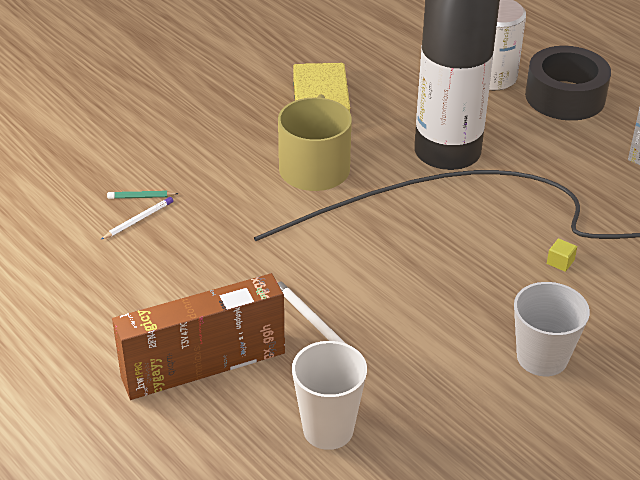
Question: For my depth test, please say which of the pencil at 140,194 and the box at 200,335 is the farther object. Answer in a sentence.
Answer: The pencil sits farther back.

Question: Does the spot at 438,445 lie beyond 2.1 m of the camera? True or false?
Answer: false

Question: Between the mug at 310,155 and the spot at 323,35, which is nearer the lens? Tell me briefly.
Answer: The mug at 310,155, I think.

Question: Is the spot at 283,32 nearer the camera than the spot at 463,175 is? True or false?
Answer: false

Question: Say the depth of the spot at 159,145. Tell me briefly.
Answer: Around 1.60 m.

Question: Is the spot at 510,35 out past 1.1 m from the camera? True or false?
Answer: true

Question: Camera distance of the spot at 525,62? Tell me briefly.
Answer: Somewhere near 1.76 m.

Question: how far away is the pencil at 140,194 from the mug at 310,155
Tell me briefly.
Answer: Looks like 0.22 m.

